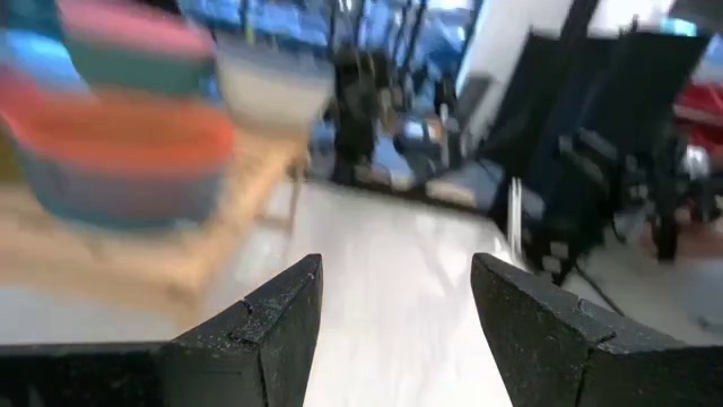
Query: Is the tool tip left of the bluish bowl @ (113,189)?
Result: Nope.
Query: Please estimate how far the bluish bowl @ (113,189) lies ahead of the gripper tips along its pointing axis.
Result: The bluish bowl @ (113,189) is 0.096 m ahead.
